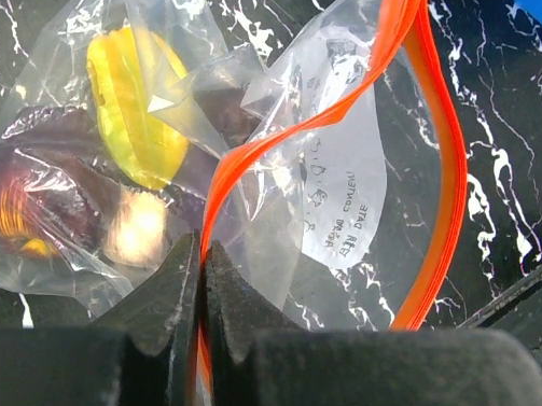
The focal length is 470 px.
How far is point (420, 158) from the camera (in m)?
0.371
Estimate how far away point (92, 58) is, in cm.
26.6
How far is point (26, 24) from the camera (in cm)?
29.3
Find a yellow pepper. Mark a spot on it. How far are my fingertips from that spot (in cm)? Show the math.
Where the fingertips would meet: at (201, 248), depth ≈ 14.9 cm
Yellow pepper: at (148, 148), depth ≈ 27.2 cm
Ahead = object depth − fingertip depth = 27.2 − 14.9 = 12.3 cm
Right of the fingertips ≈ -3.3 cm
Down from the fingertips ≈ -4.3 cm
Distance = √(ahead² + right² + down²) = √(12.3² + (-3.3)² + (-4.3)²) = 13.4 cm
